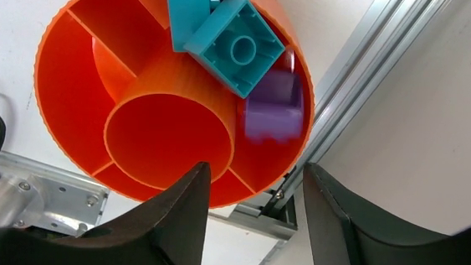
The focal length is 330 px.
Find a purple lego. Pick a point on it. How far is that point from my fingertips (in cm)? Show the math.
Where the fingertips would meet: at (255, 169), depth ≈ 14.9 cm
Purple lego: at (273, 106), depth ≈ 18.2 cm
Forward = object depth − fingertip depth = 18.2 − 14.9 = 3.3 cm
Right of the fingertips ≈ 0.9 cm
Down from the fingertips ≈ -3.0 cm
Total distance = √(forward² + right² + down²) = √(3.3² + 0.9² + (-3.0)²) = 4.5 cm
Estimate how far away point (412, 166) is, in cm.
24.2
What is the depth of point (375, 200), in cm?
26.8
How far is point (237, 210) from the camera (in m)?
0.374
